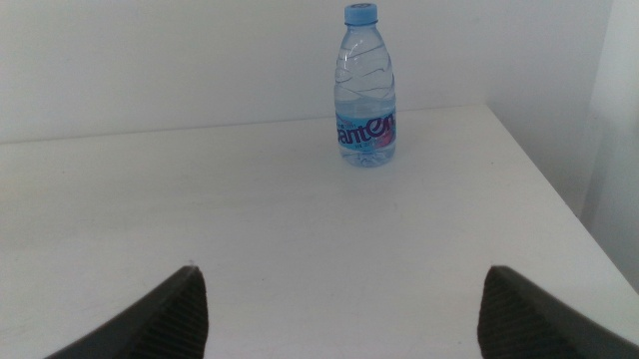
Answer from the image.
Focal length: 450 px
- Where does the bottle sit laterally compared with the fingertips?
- 0.037 meters to the right
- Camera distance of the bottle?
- 0.446 meters
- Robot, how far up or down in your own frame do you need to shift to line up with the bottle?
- 0.009 meters up
